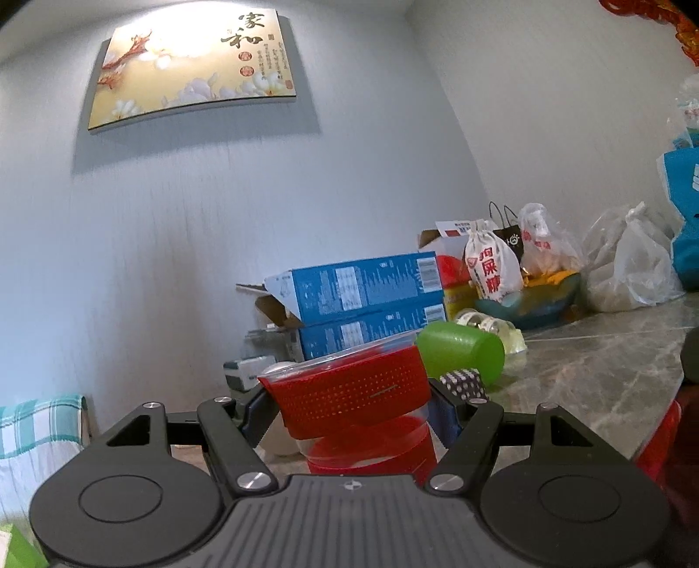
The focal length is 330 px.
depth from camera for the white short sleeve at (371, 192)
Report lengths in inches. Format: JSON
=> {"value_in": null}
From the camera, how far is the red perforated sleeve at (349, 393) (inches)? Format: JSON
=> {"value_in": 4.5}
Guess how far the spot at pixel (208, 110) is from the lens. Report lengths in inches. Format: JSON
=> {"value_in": 31.1}
